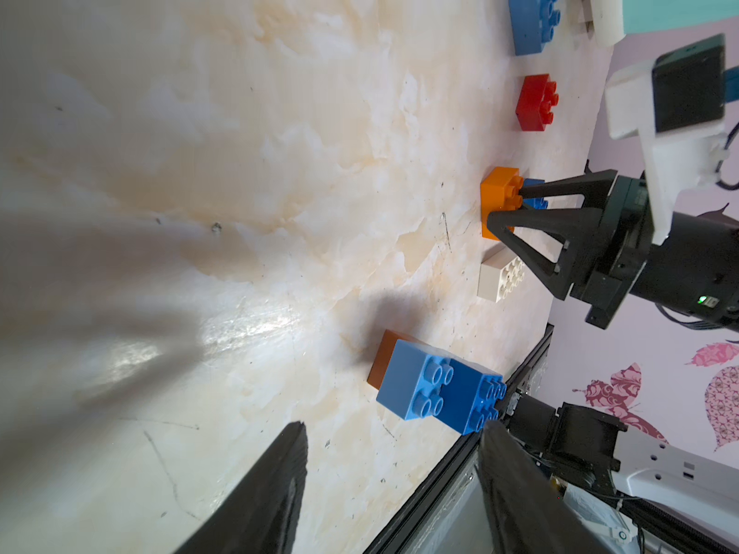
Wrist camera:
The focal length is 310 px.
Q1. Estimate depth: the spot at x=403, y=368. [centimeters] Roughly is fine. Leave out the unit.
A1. 15

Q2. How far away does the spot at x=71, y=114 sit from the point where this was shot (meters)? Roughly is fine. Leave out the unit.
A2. 0.07

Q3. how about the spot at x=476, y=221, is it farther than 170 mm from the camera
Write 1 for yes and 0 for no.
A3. 1

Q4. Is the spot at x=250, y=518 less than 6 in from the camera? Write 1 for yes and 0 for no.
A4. 1

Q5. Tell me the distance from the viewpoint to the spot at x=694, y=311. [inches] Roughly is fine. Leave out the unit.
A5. 7

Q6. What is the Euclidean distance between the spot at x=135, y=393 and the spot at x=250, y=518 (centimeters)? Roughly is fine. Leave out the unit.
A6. 5

